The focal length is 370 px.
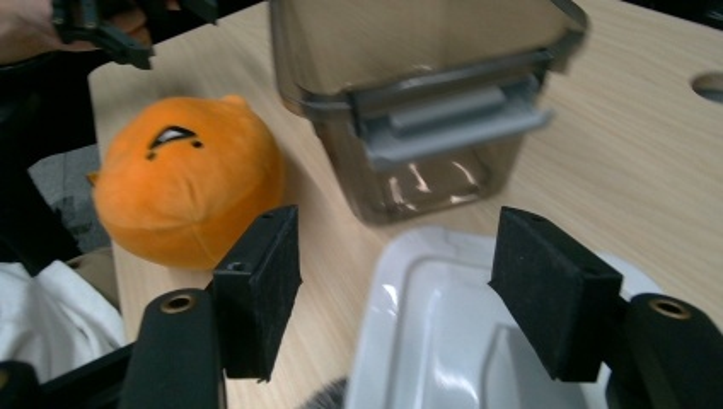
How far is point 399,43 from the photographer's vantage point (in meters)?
0.39

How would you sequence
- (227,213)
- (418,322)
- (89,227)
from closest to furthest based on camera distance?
(418,322)
(227,213)
(89,227)

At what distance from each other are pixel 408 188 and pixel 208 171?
0.416 feet

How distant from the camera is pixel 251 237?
83mm

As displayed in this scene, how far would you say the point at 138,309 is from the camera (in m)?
0.27

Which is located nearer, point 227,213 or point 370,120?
point 370,120

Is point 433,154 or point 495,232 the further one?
point 495,232

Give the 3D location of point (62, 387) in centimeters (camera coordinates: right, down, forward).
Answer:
(-5.0, 3.0, 6.1)

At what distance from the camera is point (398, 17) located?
0.37 metres

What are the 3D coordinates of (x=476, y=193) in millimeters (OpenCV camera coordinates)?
(86, -8, 278)

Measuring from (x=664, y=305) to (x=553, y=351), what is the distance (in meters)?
0.02

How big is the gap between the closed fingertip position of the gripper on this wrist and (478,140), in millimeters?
88

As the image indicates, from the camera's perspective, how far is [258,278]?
6.9 centimetres

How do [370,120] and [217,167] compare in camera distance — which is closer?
[370,120]

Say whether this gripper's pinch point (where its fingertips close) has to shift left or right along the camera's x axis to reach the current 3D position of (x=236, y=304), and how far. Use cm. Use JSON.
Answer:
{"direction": "left", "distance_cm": 3.2}

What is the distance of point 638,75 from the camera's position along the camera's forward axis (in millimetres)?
347

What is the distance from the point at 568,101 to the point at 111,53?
0.41 m

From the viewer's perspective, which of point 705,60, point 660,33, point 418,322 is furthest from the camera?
point 660,33

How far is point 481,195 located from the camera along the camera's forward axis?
0.28m

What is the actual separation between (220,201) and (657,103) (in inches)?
14.39

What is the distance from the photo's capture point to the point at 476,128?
0.596 feet

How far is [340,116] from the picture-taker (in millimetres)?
177

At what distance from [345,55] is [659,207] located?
0.982 feet

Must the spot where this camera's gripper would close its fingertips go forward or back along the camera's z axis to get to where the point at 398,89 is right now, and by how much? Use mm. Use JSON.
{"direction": "forward", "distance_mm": 62}

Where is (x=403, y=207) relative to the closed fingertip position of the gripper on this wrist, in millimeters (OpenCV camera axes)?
(22, -5, 156)

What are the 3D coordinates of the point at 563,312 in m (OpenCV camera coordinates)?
(0.040, 0.022, 0.073)

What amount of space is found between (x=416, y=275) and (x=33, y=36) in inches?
18.06
